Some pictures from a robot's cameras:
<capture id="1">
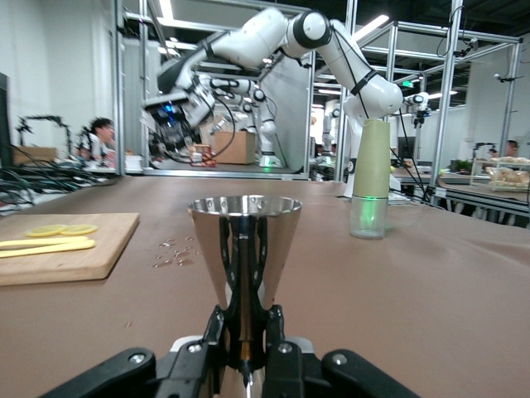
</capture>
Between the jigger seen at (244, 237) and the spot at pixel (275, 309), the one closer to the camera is the jigger seen at (244, 237).
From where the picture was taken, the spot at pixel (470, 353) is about 10.8in away.
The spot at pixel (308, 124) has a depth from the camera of 94.2in.
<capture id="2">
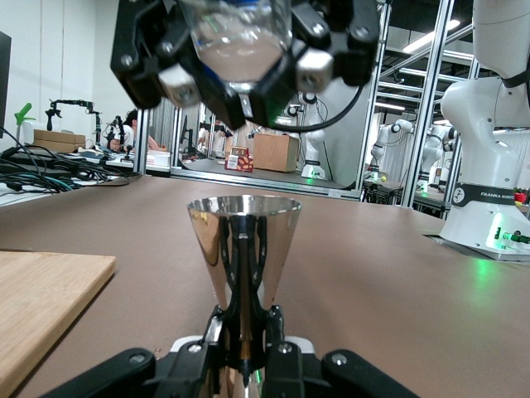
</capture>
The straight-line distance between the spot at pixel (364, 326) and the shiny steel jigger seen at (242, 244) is 10.3in.
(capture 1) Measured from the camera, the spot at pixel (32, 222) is 22.7in away.
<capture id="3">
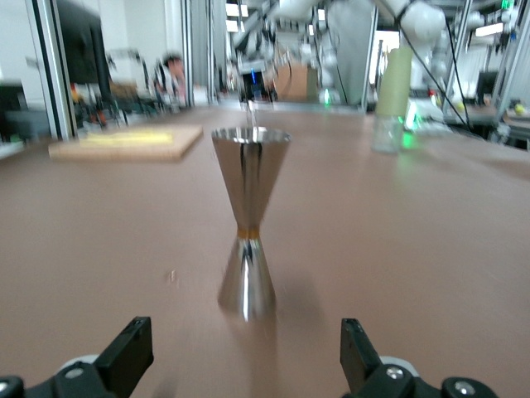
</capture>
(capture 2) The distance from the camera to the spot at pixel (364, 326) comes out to 12.7in.
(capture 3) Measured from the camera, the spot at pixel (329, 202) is 16.6in away.
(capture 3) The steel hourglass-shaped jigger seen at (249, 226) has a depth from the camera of 7.9in.
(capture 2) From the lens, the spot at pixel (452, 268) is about 22.6in away.
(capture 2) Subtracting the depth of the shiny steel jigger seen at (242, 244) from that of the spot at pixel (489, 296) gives 13.6in.
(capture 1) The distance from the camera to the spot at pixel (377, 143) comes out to 24.4in.
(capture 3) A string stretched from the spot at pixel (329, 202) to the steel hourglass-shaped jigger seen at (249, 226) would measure 9.5in.
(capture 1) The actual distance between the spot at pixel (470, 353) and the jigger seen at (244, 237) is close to 10.8in.
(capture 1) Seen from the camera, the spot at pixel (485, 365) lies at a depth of 10.2in.
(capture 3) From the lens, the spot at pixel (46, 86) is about 25.9in away.
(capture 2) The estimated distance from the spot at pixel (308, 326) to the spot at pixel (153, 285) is 6.8in.
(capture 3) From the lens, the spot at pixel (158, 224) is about 13.2in away.
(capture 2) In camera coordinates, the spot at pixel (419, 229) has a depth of 37.7in.
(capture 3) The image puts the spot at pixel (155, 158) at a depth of 23.6in.
